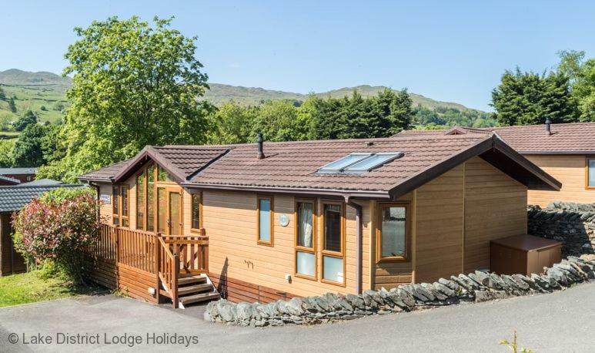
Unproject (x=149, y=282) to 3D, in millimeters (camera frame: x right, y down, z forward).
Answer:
(-4243, 3038, 14898)

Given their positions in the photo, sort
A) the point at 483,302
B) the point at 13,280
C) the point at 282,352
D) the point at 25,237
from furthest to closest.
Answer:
the point at 13,280, the point at 25,237, the point at 483,302, the point at 282,352

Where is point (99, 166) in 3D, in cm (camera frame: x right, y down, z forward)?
(-1122, -55, 2942)

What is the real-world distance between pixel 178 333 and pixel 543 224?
40.3 ft

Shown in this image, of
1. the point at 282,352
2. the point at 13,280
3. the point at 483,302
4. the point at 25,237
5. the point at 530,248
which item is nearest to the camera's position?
the point at 282,352

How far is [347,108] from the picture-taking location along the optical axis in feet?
196

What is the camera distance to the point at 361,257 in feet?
36.6

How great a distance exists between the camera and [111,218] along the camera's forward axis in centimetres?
1930

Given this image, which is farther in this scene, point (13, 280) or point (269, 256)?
point (13, 280)

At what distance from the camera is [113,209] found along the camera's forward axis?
19.1 meters

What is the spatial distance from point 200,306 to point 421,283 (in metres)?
5.98

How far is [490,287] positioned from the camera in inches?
430

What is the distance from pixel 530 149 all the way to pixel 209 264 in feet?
49.7

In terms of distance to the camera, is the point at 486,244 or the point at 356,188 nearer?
the point at 356,188

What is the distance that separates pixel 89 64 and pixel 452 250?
1009 inches

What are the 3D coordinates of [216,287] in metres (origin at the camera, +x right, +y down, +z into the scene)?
(-2.31, 3.18, 14.84)

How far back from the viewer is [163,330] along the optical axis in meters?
11.8

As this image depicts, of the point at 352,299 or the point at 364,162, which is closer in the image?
the point at 352,299

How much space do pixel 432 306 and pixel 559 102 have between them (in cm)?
4166

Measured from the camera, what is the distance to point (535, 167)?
1331cm

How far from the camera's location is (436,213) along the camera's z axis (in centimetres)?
1197

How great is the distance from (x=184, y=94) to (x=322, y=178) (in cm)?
2169

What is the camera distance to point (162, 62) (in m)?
31.4
